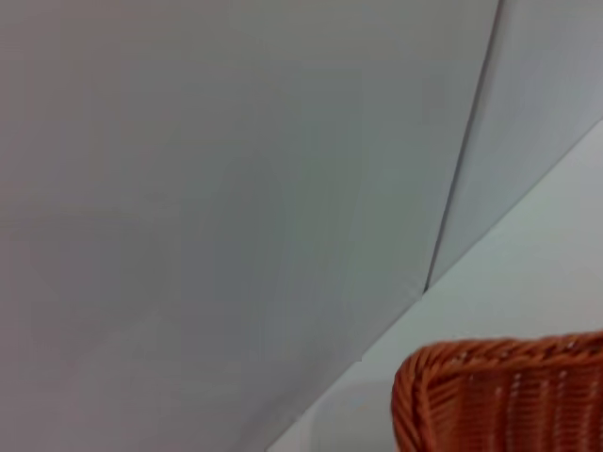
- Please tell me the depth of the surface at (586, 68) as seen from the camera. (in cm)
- 40.2 cm.
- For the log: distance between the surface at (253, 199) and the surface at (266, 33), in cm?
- 5.6 cm.
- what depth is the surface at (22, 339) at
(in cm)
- 15.5 cm.
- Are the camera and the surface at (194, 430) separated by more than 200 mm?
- Yep.
